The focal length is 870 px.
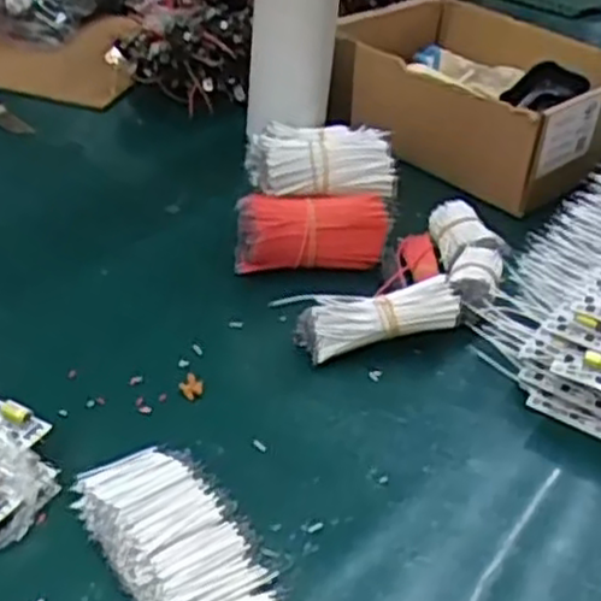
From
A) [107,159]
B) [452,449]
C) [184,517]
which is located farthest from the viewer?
[107,159]

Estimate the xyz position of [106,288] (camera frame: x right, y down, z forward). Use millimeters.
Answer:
(-116, -7, 523)

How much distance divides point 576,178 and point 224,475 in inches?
15.59

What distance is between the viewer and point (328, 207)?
0.548 m

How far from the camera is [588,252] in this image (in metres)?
0.517

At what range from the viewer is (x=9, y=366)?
1.513ft

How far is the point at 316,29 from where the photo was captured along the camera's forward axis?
69.2 centimetres

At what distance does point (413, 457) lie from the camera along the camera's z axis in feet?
1.413

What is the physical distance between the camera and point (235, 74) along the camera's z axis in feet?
2.500

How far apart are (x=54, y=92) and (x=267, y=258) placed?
375mm

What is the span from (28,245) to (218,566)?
0.951ft

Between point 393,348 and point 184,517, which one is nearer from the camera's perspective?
point 184,517

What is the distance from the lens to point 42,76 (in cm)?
81.9

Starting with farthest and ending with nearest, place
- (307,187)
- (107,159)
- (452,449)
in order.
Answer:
1. (107,159)
2. (307,187)
3. (452,449)

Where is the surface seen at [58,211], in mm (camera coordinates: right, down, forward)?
(-168, -62, 605)

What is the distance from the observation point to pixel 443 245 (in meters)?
0.583

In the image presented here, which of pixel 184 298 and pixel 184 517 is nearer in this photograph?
pixel 184 517

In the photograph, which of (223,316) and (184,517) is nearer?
(184,517)

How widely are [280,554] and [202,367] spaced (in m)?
0.130

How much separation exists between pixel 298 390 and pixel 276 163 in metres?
0.157

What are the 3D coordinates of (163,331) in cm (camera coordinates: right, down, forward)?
(-7.9, 1.8, 50.1)

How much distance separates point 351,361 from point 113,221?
0.711 feet

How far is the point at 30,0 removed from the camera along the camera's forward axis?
2.856 ft
